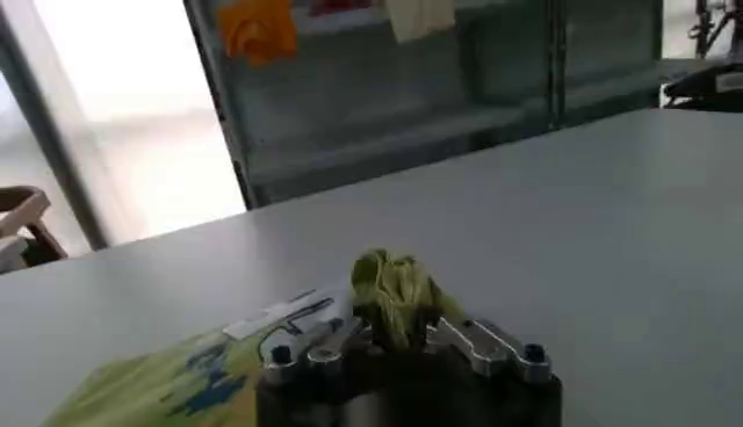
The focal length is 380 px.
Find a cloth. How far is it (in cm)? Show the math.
Pixel: (257, 24)
Edges: (221, 33), (296, 33)
Span in the image = 296 - 221 = 75 px
True span ≈ 18.7 cm
Depth = focal length × true span / span in the image = 380 × 18.7 / 75 = 94.7 cm
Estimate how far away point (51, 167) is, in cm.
146.4
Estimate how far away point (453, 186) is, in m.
0.529
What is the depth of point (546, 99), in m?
1.190
